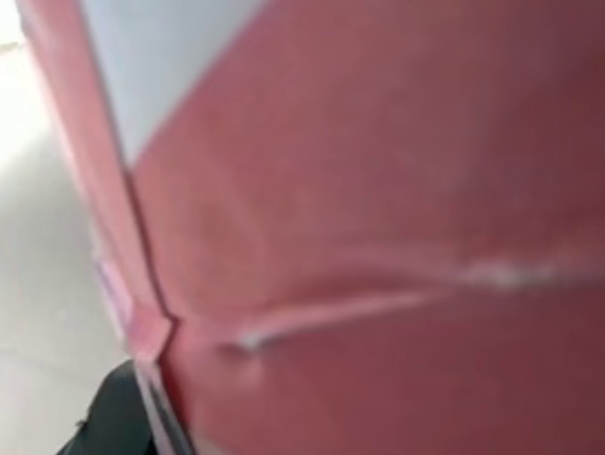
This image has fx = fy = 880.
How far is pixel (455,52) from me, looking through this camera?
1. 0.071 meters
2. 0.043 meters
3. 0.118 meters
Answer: 2
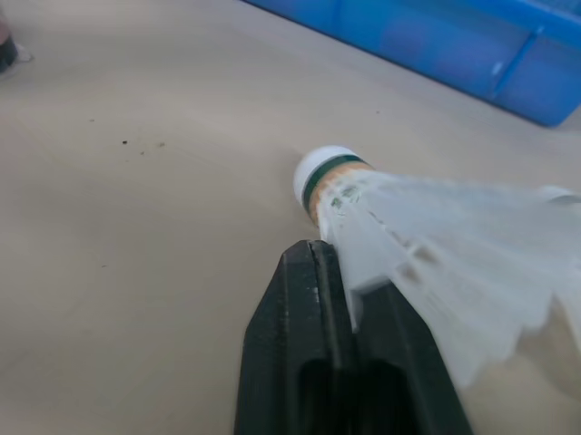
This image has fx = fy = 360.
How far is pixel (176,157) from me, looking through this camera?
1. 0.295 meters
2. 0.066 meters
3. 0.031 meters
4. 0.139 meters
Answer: 4
